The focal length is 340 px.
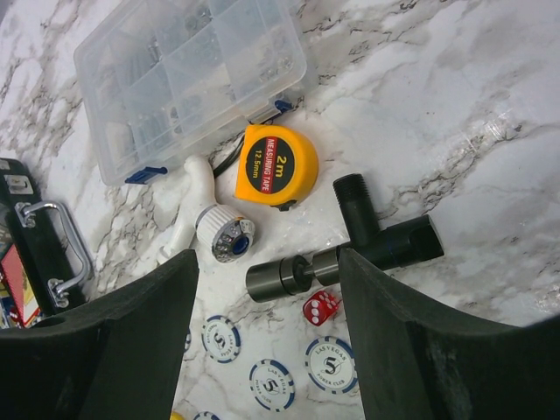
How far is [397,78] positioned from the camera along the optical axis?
0.708 feet

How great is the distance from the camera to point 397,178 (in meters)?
0.22

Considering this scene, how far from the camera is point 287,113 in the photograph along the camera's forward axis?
0.834 feet

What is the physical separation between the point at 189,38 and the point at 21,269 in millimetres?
343

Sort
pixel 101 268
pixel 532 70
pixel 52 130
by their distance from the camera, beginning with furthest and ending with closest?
pixel 52 130
pixel 101 268
pixel 532 70

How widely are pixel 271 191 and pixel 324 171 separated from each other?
1.56 inches

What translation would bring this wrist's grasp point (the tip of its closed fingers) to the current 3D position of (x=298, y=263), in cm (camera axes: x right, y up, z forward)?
(1.7, -1.6, 8.7)

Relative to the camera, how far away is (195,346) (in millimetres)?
307

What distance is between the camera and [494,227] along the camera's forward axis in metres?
0.19

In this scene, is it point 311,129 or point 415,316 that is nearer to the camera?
point 415,316

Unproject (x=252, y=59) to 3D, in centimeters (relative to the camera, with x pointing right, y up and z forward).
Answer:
(-2.0, 9.9, 22.4)

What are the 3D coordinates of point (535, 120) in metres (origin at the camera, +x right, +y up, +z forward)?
(0.136, 0.049, 0.182)

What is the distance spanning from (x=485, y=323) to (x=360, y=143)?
17.3cm

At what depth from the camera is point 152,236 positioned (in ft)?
1.08

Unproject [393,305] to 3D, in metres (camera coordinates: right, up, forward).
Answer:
(0.027, -0.023, 0.085)

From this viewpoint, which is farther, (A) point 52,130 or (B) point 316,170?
(A) point 52,130

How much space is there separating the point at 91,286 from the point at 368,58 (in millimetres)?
364

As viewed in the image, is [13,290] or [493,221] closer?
[493,221]

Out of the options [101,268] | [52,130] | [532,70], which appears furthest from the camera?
[52,130]

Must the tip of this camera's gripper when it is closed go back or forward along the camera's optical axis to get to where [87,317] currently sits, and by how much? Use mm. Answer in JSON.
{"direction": "back", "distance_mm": 71}

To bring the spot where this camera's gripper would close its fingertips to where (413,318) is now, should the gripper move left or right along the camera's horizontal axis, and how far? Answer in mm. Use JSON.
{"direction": "right", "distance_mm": 35}

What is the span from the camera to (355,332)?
4.68 inches

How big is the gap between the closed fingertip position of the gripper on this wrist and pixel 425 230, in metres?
0.10

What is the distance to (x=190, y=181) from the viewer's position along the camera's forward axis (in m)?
0.30

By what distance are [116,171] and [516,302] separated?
11.73 inches

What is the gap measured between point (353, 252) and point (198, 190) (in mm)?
168

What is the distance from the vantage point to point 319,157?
0.798ft
